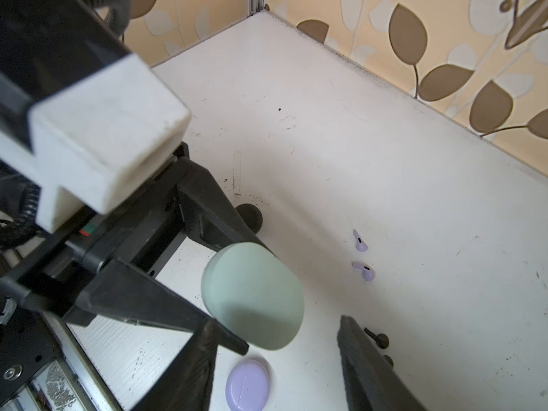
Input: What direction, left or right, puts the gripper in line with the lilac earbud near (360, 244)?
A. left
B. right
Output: B. right
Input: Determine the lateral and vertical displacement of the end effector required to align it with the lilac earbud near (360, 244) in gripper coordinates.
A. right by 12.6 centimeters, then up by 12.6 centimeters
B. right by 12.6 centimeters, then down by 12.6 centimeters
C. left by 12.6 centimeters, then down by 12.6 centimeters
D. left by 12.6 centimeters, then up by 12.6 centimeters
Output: B. right by 12.6 centimeters, then down by 12.6 centimeters
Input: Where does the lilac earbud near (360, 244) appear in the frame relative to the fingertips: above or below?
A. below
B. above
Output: B. above
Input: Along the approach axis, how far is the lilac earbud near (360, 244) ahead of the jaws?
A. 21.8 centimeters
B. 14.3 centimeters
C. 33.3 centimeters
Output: A. 21.8 centimeters
